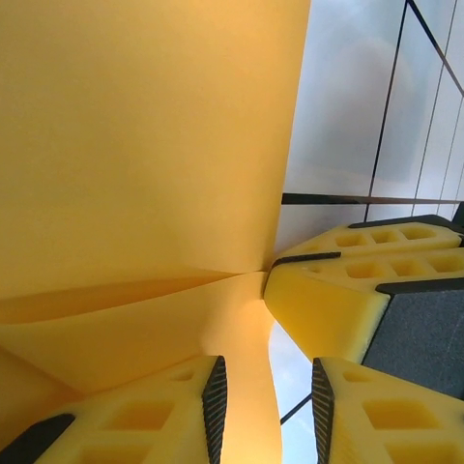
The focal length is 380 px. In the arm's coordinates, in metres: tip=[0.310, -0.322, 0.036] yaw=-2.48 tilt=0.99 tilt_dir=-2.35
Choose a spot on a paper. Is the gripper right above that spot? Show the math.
Paper: at (130, 145)
Where the gripper would land: (198, 340)
Gap right in the image ≈ -0.014 m
Gap up in the image ≈ 0.054 m
Image right, in the arm's axes = (cos(yaw), sin(yaw)) = (cos(-2.48), sin(-2.48)) = (-0.789, -0.614)
Image up, in the arm's axes = (-sin(yaw), cos(yaw)) = (0.614, -0.789)
Move = gap right * image right + gap up * image up = -0.014 * (-0.789, -0.614) + 0.054 * (0.614, -0.789) = (0.044, -0.034) m
Target = tip + move = (0.310, -0.322) + (0.044, -0.034) = (0.354, -0.356) m
Distance to move = sqrt(0.044^2 + (-0.034)^2) = 0.056 m
Lined up (within 0.02 m)? 0.056 >= 0.02, so no
